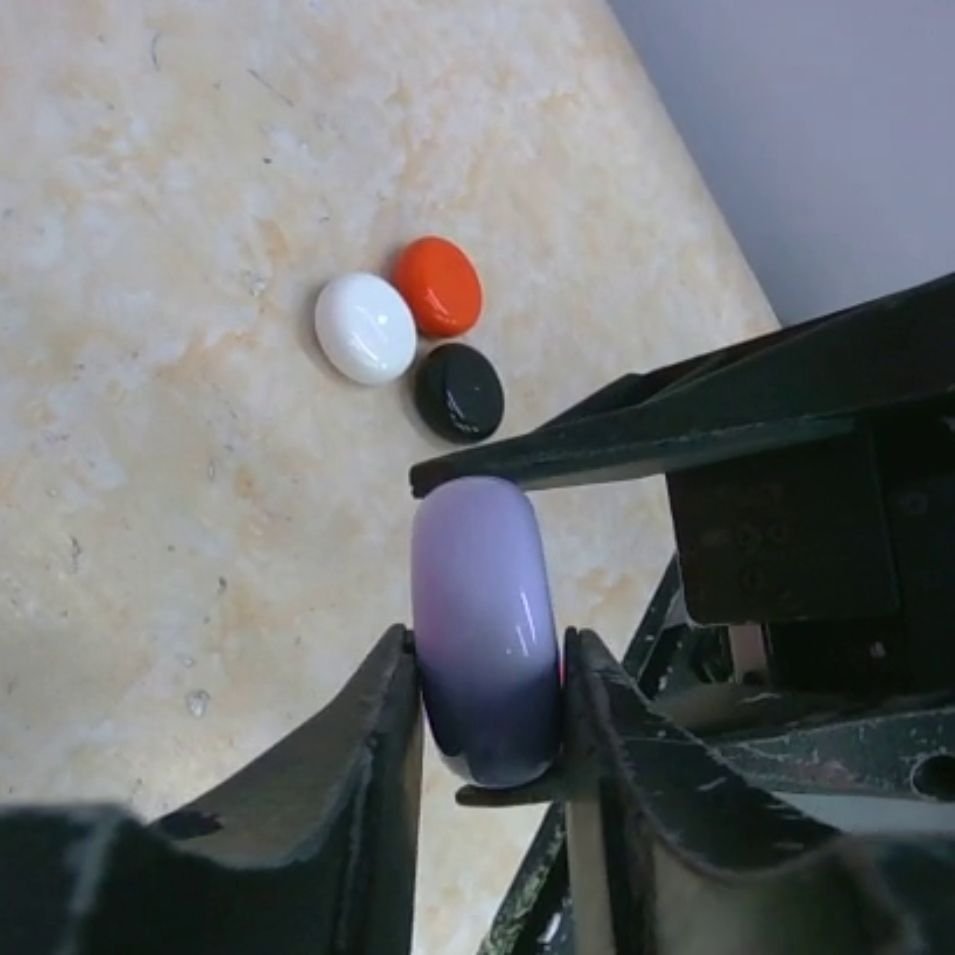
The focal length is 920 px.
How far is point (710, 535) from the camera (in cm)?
20.8
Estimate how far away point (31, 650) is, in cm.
28.1
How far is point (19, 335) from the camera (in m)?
0.300
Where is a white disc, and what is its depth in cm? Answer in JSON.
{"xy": [367, 328], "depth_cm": 38.8}
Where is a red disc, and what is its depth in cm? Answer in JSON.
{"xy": [435, 286], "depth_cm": 42.6}
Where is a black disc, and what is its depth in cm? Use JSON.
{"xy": [458, 391], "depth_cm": 42.3}
